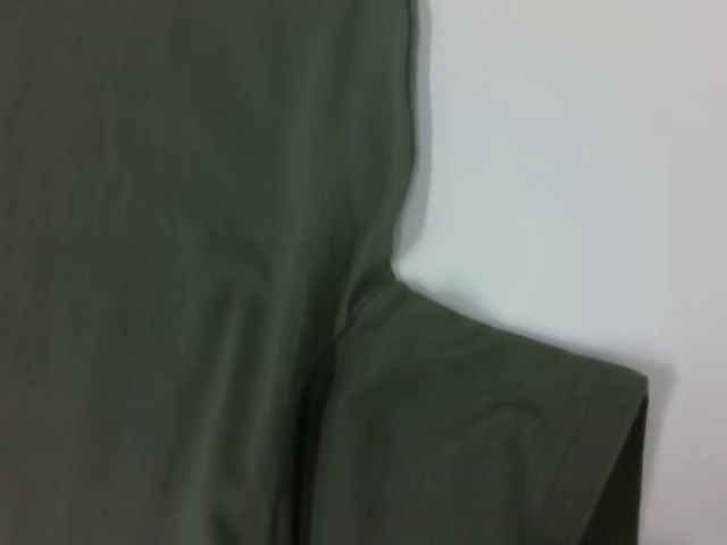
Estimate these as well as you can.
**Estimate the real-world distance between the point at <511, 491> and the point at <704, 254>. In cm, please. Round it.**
9 cm

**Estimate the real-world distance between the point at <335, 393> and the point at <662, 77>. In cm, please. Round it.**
16 cm

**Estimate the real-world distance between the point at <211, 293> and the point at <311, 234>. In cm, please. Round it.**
4 cm

